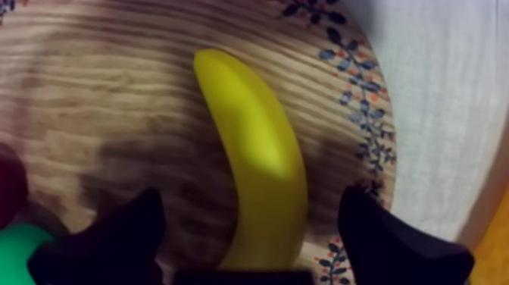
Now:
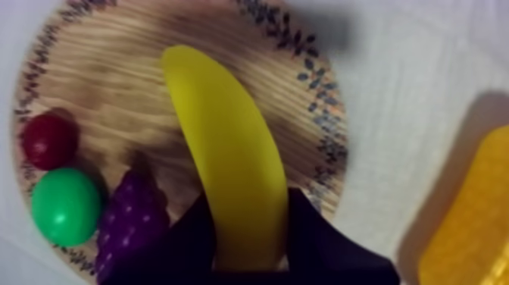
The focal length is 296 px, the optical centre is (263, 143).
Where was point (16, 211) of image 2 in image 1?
out of view
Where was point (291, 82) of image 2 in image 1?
[310, 65]
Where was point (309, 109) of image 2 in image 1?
[341, 102]
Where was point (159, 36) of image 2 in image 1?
[106, 22]
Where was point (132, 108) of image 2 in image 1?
[84, 131]
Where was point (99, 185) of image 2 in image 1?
[64, 237]
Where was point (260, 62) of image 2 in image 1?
[260, 40]
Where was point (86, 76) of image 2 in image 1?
[20, 95]
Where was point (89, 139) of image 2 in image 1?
[39, 180]
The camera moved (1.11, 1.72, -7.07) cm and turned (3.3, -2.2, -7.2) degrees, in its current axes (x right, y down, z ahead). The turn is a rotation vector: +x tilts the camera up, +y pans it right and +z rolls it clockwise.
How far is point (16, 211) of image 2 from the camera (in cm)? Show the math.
Same point in image 1: out of view, so can't triangulate
Estimated depth: about 22.6 cm
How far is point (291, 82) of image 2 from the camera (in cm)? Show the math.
Same point in image 1: (310, 65)
Lens distortion: small
With the camera's turn undone = (310, 65) rotated by (-3.3, 2.2, 7.2) degrees = (329, 90)
Disparity in x = 329 - 291 = 38 px
Pixels from centre = 329 - 263 = 66 px
Depth = (focal length * move right - pixels from centre * move ahead) / disparity = (296 * 1.11 - 66 * (-7.07)) / 38 = (328.56 - (-466.62)) / 38 = 795.18 / 38 = 20.9 cm
